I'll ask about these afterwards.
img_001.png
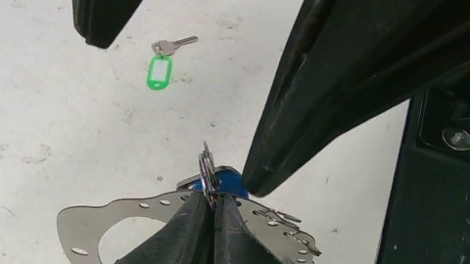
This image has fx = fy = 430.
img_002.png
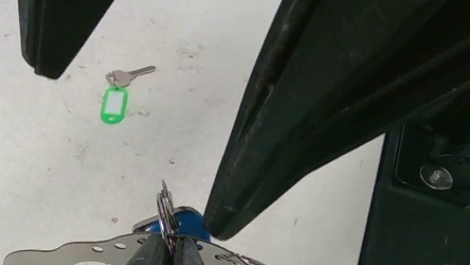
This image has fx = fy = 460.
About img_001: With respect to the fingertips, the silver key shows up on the left side of the frame.
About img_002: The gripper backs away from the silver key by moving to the right.
